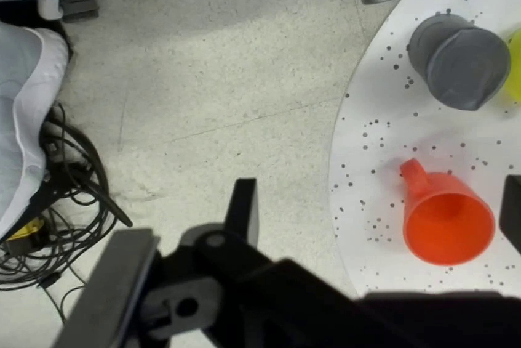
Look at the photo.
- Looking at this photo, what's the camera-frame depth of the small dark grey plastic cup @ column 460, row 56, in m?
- 0.225 metres
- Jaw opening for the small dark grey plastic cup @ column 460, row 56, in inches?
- 1.6 inches
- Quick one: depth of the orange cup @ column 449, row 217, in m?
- 0.295 metres
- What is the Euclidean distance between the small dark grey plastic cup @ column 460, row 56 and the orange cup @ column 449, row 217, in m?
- 0.117 metres
